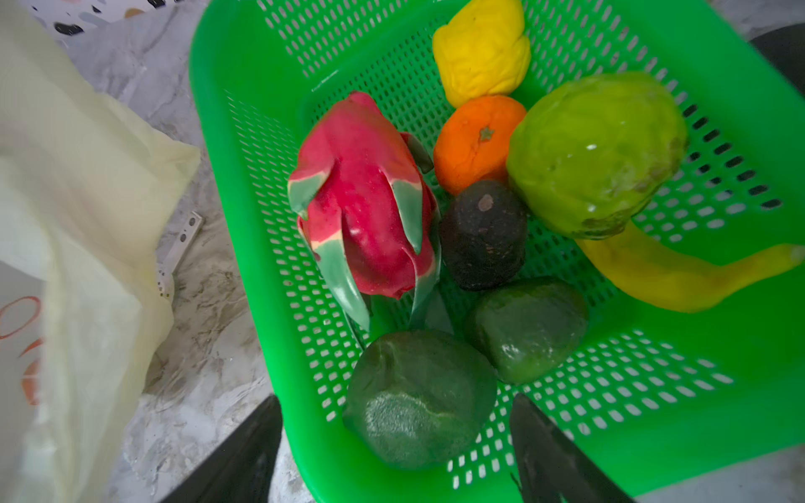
Query: Please state whether the dark green fruit at pixel (423, 385) is down or up from the bumpy yellow fruit at pixel (482, 49) in the image frame.
Result: down
Query: The dark green fruit at pixel (423, 385) right or left of gripper?
Result: right
Query: How should the gripper move sideways to line up with the bumpy yellow fruit at pixel (482, 49): to the left or to the right?
Result: right
Query: fingertips past the bumpy yellow fruit at pixel (482, 49) after moving the gripper 10 cm forward? Return a boolean.
Result: false
Query: Is a 7.5 cm forward movement of the gripper going to undershoot the dark green fruit at pixel (423, 385) with the fingertips? Return a boolean.
Result: false
